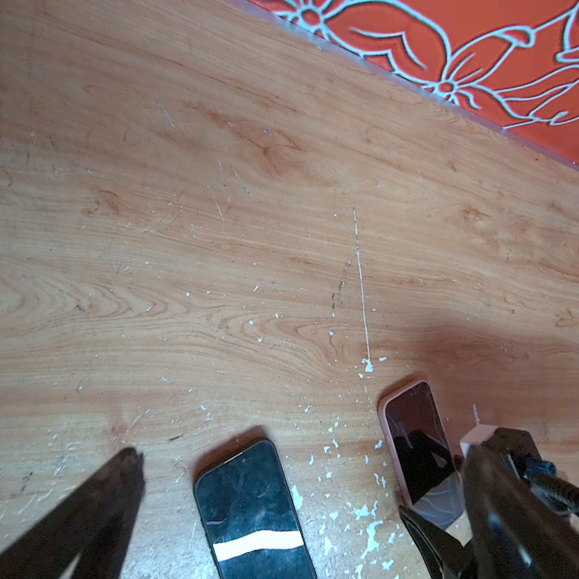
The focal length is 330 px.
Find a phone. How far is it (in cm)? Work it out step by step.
Pixel: (249, 519)
Edge pixels: (206, 535), (294, 507)
Apparent span = sqrt((294 - 206)^2 + (535 - 507)^2) = 92 px
Actual span ≈ 7.6 cm
Depth = focal length * actual span / apparent span = 330 * 7.6 / 92 = 27.3 cm
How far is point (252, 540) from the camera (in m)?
0.27
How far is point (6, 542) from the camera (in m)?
0.22
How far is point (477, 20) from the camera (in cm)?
40.3
